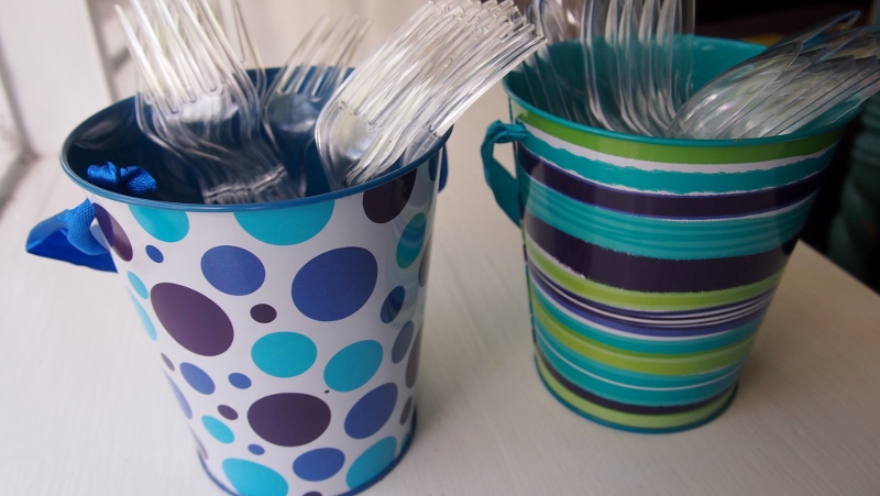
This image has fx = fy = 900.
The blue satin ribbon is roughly 23 mm across.
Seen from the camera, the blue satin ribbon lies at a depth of 271 mm.
